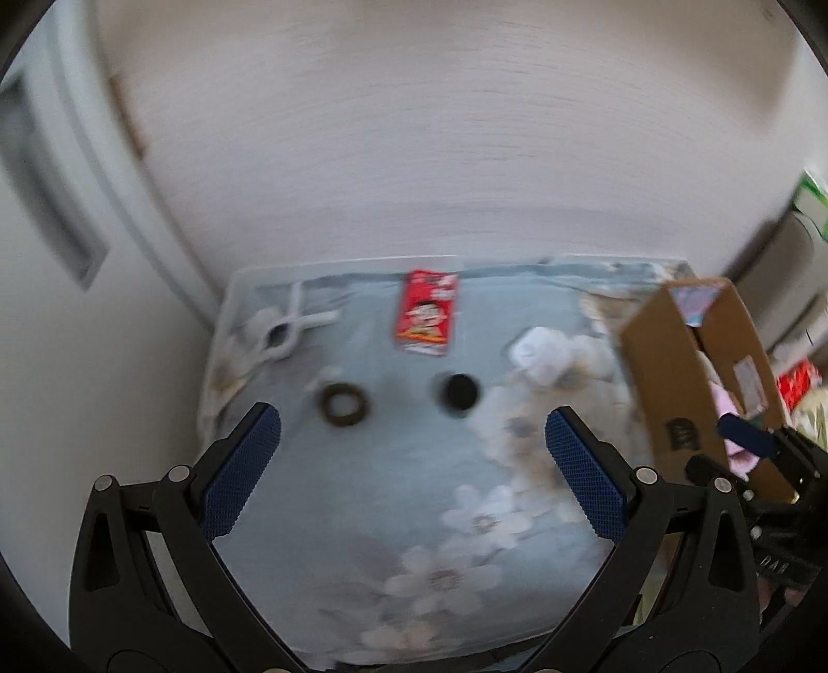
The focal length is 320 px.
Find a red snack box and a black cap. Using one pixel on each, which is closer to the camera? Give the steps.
Red snack box: at (426, 313), depth ≈ 32.6 cm
Black cap: at (460, 391), depth ≈ 29.2 cm
Depths: 29.2 < 32.6
Closer to the camera: black cap
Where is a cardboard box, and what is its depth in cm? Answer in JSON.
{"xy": [667, 373], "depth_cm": 24.9}
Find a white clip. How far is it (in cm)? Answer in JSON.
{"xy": [282, 331], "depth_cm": 33.2}
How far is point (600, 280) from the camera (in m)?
0.371
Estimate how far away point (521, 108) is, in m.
0.207
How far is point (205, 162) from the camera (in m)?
0.214
